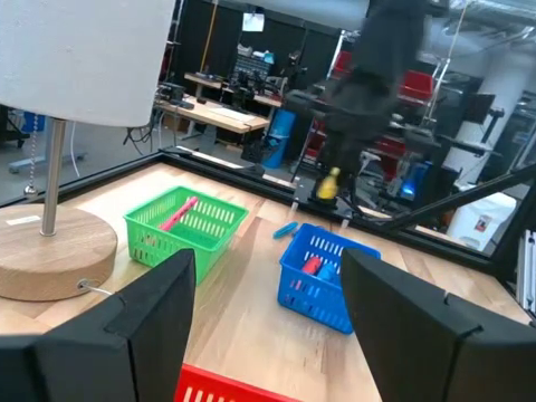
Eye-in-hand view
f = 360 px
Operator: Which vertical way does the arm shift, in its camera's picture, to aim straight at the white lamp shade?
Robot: Up, in its own frame.
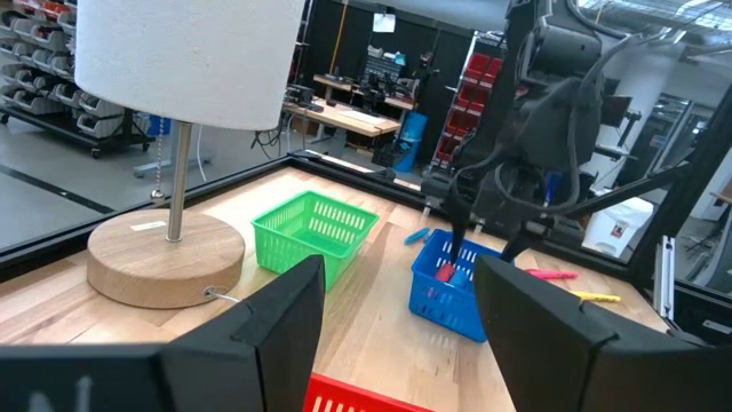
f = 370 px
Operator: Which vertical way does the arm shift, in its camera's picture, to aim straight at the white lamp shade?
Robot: Up, in its own frame.
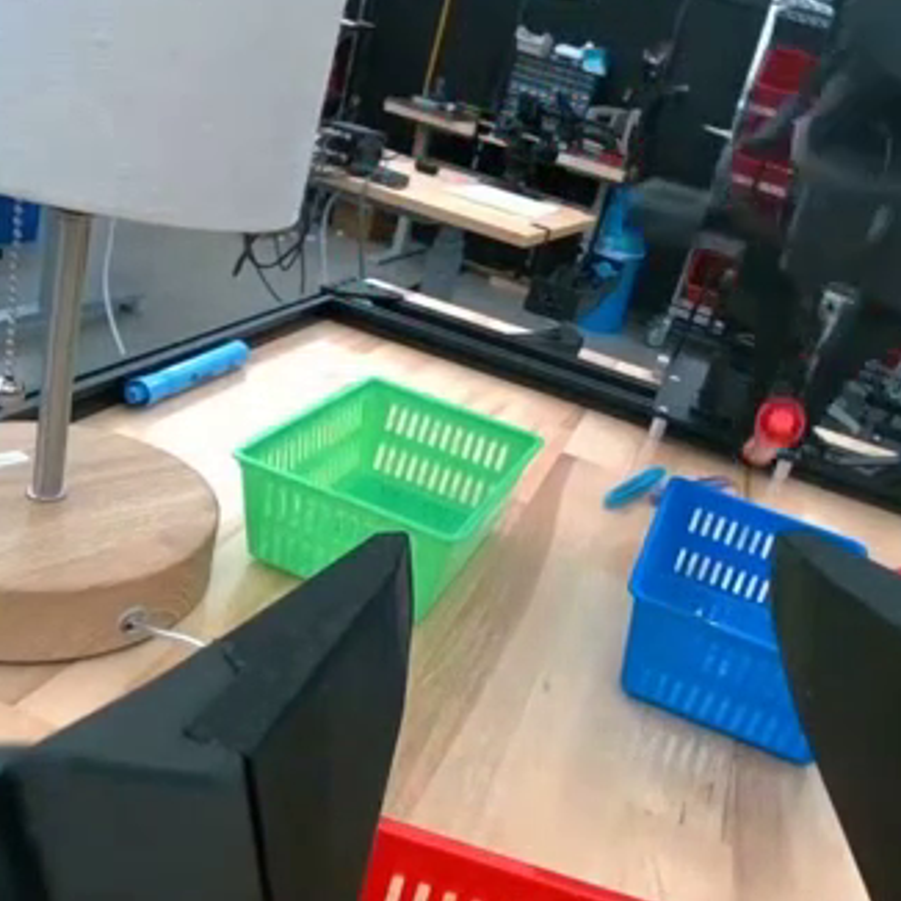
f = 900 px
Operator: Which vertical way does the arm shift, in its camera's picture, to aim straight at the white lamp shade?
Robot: Up, in its own frame.
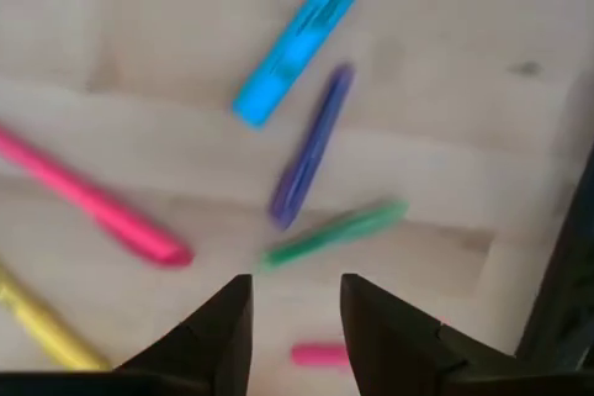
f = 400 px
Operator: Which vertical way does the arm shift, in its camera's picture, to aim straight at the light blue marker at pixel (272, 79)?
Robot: Up, in its own frame.
